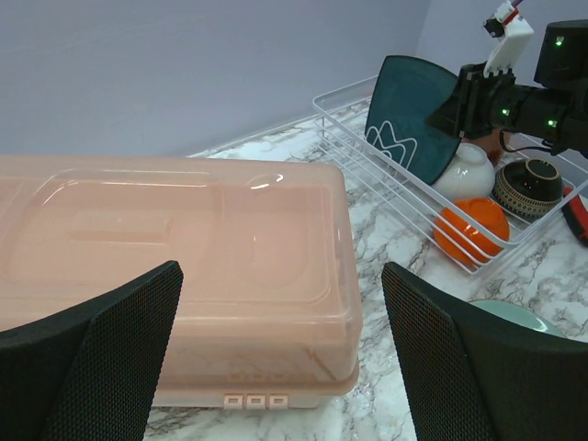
distance camera to the dark bowl at (528, 184)	57 centimetres
sensor-to-white bowl at (467, 173) distance	58 centimetres
estimated depth of the point at (323, 96)	65 centimetres
